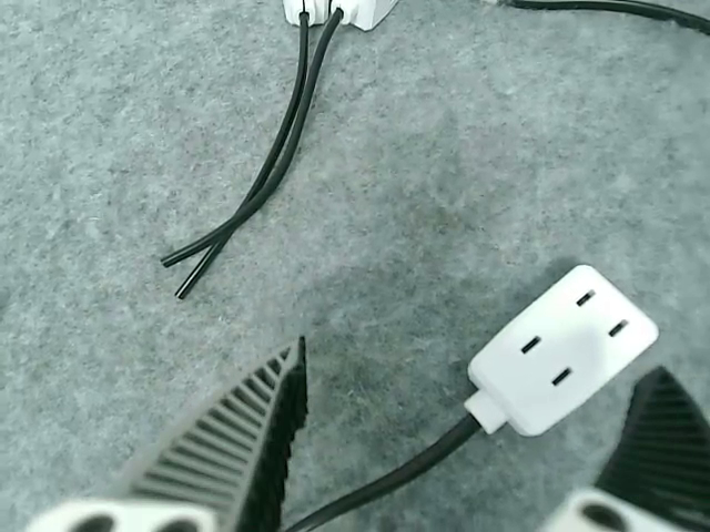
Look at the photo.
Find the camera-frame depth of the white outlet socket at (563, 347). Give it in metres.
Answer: Around 0.146 metres
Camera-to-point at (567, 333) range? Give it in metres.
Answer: Around 0.147 metres
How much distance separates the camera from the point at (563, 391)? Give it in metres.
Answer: Around 0.143 metres
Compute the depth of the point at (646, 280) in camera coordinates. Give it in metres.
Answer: Around 0.170 metres
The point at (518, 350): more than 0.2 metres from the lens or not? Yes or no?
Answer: No
